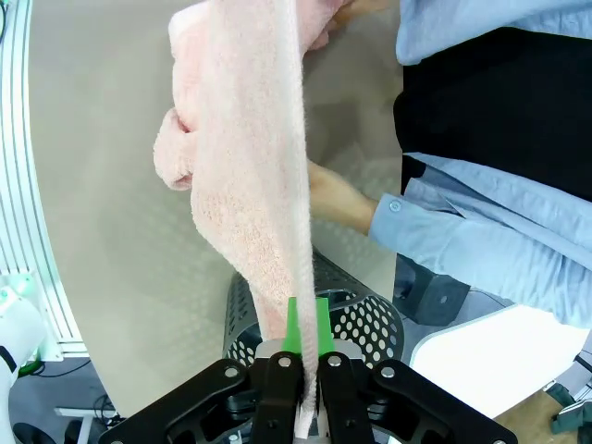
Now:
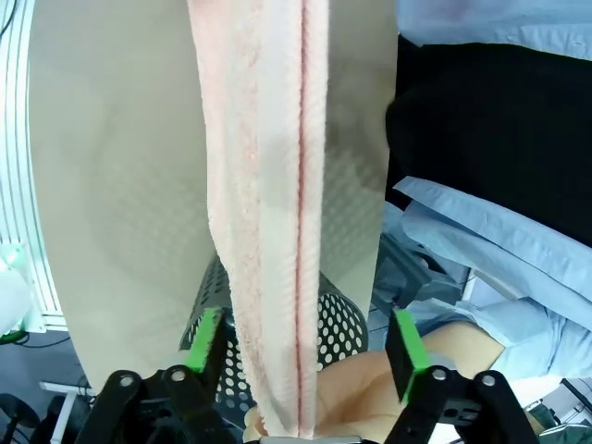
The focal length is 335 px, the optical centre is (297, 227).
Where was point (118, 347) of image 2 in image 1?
[143, 369]
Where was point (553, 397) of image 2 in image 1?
[568, 375]
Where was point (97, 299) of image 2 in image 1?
[118, 322]
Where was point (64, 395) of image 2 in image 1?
[80, 419]
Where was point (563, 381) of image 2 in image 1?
[577, 358]
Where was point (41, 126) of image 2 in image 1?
[45, 149]
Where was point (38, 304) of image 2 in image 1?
[53, 332]
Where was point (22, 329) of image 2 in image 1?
[38, 359]
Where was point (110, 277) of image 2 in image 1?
[131, 299]
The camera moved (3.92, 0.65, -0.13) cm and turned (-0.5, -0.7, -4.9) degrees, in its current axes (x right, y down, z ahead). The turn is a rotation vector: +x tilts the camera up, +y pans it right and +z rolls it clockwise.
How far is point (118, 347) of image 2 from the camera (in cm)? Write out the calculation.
Match in image 1: (143, 369)
Lens distortion: too large to triangulate
Estimated depth ≈ 54.9 cm
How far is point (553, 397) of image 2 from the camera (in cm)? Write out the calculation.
Match in image 1: (568, 375)
Lens distortion: too large to triangulate
Estimated depth ≈ 114.3 cm
